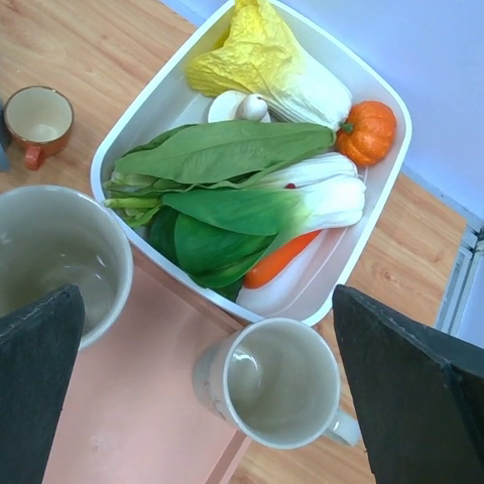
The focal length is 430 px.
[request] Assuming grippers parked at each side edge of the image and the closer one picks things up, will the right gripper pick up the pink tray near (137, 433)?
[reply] No.
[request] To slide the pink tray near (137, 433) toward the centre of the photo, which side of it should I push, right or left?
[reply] Left.
